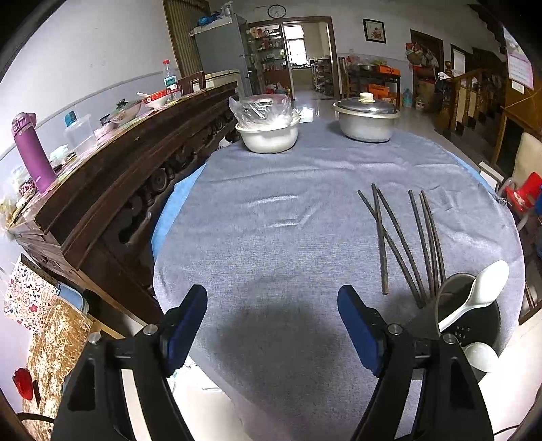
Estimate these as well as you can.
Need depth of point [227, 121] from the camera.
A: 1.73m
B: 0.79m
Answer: B
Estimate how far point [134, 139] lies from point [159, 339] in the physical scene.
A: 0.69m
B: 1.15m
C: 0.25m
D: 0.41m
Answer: D
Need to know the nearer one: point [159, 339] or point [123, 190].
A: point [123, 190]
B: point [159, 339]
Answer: B
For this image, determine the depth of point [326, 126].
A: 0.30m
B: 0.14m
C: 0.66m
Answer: C
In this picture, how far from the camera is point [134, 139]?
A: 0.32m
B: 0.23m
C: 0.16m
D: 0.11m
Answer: A
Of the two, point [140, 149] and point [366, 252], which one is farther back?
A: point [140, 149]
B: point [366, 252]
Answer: A
